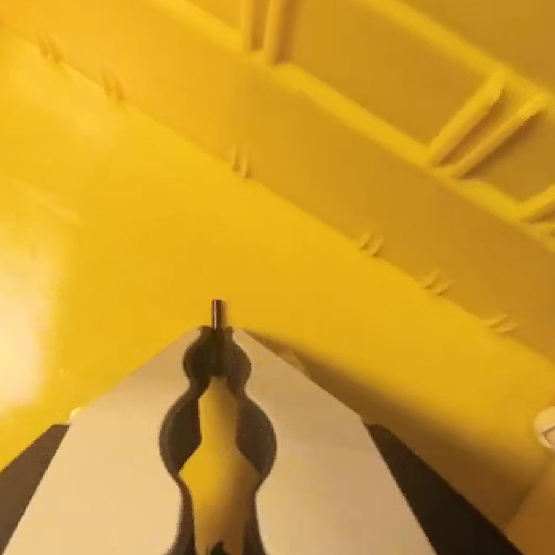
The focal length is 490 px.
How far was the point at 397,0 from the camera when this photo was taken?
3.42 inches

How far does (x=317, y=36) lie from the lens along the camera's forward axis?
0.329ft

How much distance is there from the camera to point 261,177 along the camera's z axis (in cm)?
15.8

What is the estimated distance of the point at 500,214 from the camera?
116 millimetres

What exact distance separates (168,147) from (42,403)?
8.9cm

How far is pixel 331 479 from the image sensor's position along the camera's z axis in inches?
3.15

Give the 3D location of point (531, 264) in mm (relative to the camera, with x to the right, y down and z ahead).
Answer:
(57, -1, 125)

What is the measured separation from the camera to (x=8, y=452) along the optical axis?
0.137m

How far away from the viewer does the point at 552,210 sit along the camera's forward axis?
4.24 inches

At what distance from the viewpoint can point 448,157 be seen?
0.110 metres

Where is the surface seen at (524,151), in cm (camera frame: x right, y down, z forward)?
(4.2, -2.0, 10.0)

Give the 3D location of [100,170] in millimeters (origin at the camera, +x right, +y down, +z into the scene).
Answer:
(-57, -31, 159)

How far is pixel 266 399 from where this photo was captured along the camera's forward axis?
10.1 cm
